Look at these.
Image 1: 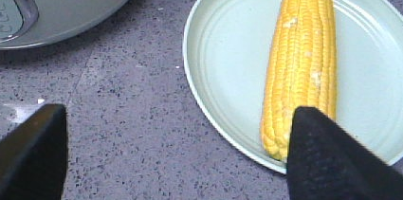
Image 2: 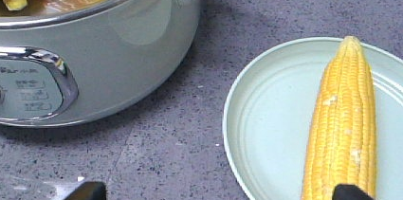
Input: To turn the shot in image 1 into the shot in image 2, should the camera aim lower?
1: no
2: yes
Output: 1
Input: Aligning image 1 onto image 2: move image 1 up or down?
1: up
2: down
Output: 2
